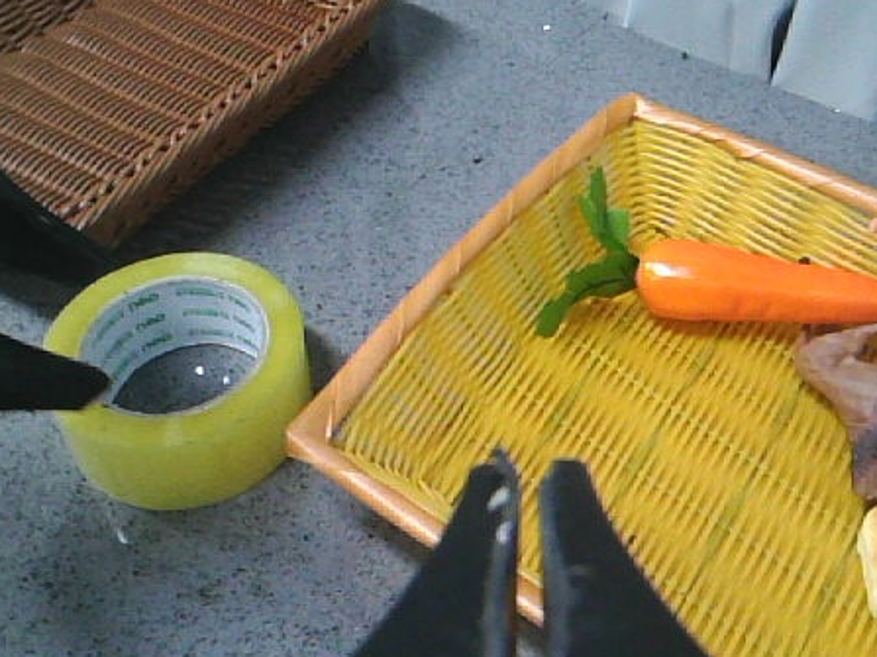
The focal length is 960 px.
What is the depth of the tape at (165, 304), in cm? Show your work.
Physical span ≈ 12.0 cm
Edge pixels: (164, 255), (198, 504)
Apparent span = √((198 − 164)² + (504 − 255)²) = 251 px
Depth = focal length × physical span / apparent span = 960 × 12.0 / 251 = 45.9 cm
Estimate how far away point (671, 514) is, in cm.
42.4
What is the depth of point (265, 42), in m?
0.644
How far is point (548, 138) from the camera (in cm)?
61.3
